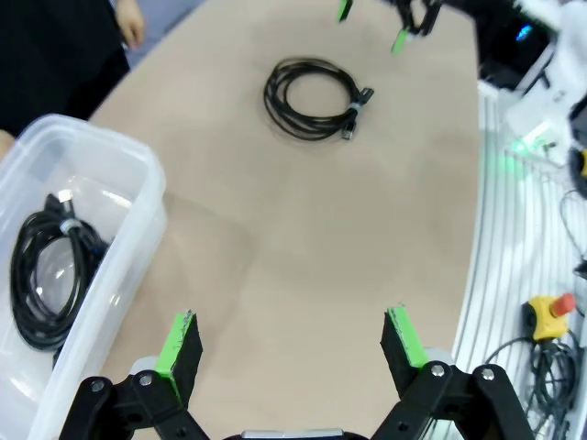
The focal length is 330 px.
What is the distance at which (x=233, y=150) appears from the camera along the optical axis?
431mm

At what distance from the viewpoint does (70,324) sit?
0.27m

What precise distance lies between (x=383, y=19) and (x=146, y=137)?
0.55 metres

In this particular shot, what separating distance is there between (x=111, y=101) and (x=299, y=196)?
34.7cm

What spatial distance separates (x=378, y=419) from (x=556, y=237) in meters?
0.62

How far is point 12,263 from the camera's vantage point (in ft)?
0.95

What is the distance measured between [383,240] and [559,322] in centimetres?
41.1

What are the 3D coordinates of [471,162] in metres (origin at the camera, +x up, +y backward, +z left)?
(0.098, -0.463, -0.280)

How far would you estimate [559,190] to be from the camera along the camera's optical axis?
655mm

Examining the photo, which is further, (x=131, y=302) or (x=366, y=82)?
(x=366, y=82)

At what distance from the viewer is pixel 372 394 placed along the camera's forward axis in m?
0.32

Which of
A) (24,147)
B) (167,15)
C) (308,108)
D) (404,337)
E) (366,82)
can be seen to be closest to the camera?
(404,337)

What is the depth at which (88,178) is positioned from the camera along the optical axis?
376 millimetres

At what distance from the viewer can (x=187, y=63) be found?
49.8 cm

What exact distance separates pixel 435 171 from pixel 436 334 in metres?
0.23

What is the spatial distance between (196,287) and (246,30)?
1.559 ft

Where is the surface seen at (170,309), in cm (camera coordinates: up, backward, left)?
(-9.3, -34.2, 13.6)

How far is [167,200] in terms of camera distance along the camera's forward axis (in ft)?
1.29

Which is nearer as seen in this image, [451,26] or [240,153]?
[240,153]

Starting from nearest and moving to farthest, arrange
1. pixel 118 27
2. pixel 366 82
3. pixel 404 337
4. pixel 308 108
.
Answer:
pixel 404 337 < pixel 308 108 < pixel 366 82 < pixel 118 27

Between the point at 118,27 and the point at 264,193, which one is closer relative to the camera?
the point at 264,193

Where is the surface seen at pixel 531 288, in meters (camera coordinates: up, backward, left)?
(-0.128, -0.545, -0.483)

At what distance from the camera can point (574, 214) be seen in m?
0.63
